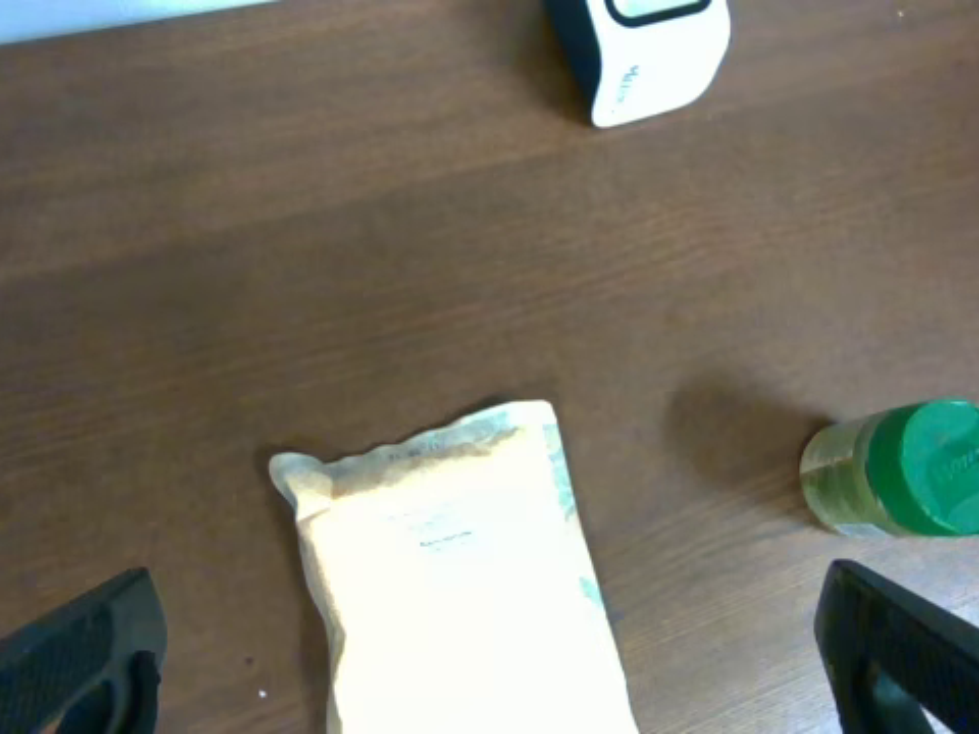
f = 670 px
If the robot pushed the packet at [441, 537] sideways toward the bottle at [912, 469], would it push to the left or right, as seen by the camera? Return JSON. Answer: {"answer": "right"}
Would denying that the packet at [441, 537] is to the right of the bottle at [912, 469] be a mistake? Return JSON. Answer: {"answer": "no"}
